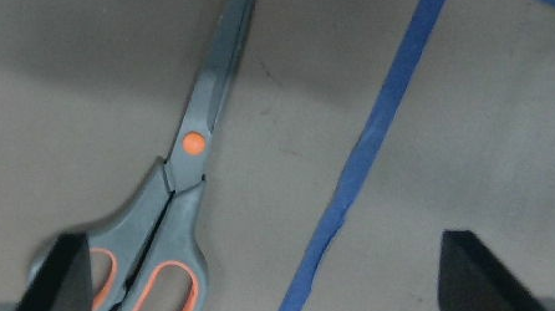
distance from fingertips to the scissors at (147, 240) = 112 mm
